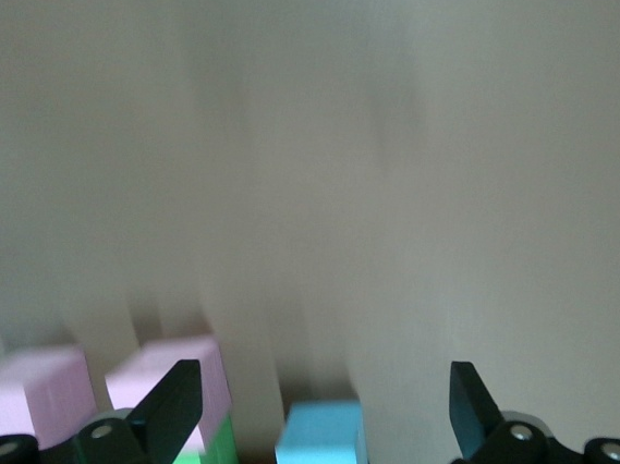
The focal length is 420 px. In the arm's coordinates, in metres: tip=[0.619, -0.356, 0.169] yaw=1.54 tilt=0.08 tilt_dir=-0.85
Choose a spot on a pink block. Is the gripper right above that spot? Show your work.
Pink block: pixel (47, 398)
Spot straight below the gripper: (352, 272)
Offset right in the image ≈ -0.235 m
Offset up in the image ≈ -0.089 m
Image right, in the arm's axes = (cos(yaw), sin(yaw)) = (cos(1.54), sin(1.54)) = (0.031, 1.000)
Image up, in the arm's axes = (-sin(yaw), cos(yaw)) = (-1.000, 0.031)
Move = offset right × image right + offset up × image up = -0.235 × (0.031, 1.000) + (-0.089) × (-1.000, 0.031) = (0.082, -0.238) m
Target = tip + move = (0.619, -0.356) + (0.082, -0.238) = (0.701, -0.594) m
Distance to move = √(0.082² + (-0.238)²) = 0.252 m
Lined up (within 0.02 m)? 0.252 ≥ 0.02, so no
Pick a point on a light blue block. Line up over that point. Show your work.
Light blue block: pixel (320, 449)
Spot straight below the gripper: (352, 272)
Offset right in the image ≈ -0.021 m
Offset up in the image ≈ -0.110 m
Image right, in the arm's axes = (cos(yaw), sin(yaw)) = (cos(1.54), sin(1.54)) = (0.031, 1.000)
Image up, in the arm's axes = (-sin(yaw), cos(yaw)) = (-1.000, 0.031)
Move = offset right × image right + offset up × image up = -0.021 × (0.031, 1.000) + (-0.110) × (-1.000, 0.031) = (0.109, -0.024) m
Target = tip + move = (0.619, -0.356) + (0.109, -0.024) = (0.728, -0.380) m
Distance to move = √(0.109² + (-0.024)²) = 0.112 m
Lined up before moving (within 0.02 m)? 0.112 ≥ 0.02, so no
